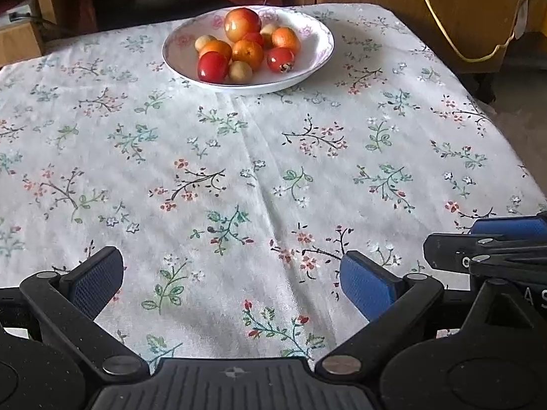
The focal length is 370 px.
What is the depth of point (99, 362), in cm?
6.1
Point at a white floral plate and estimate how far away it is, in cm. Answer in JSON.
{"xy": [316, 40], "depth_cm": 38.4}
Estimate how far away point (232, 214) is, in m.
0.26
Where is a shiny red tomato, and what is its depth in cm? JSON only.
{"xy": [214, 67], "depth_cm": 33.6}
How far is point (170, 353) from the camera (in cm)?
19.1
